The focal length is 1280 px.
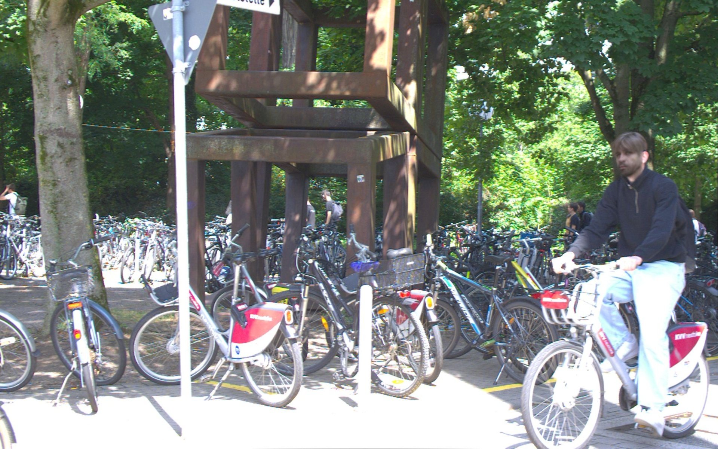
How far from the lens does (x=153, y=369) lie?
9.37 meters

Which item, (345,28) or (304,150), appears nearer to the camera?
(304,150)

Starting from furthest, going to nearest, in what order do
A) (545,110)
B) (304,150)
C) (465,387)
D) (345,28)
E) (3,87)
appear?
1. (3,87)
2. (545,110)
3. (345,28)
4. (304,150)
5. (465,387)

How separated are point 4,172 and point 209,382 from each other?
37202 mm

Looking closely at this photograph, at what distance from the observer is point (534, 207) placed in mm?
37272

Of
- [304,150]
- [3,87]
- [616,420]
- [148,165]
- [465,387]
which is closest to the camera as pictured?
[616,420]

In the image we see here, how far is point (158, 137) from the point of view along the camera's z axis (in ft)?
138

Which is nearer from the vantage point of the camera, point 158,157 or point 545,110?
point 545,110

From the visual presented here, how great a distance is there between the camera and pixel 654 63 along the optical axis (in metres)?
14.3

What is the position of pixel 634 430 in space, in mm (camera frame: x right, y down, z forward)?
(1813, 1361, 8348)

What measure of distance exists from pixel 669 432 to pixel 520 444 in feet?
2.89

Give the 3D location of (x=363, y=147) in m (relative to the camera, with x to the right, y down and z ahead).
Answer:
(0.08, -0.77, 13.61)

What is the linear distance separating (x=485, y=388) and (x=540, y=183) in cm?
3302

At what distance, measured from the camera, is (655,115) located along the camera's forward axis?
1450cm

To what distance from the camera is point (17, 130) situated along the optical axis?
43.5 meters

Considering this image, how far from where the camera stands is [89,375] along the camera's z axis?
859 cm

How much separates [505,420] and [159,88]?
36560 millimetres

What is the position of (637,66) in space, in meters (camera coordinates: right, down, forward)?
(3.13, -1.69, 14.24)

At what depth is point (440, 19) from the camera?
18.0 m

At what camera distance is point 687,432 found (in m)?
7.64

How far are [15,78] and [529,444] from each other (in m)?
33.7

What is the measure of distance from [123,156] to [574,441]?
33.3m

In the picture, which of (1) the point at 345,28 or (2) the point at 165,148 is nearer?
(1) the point at 345,28
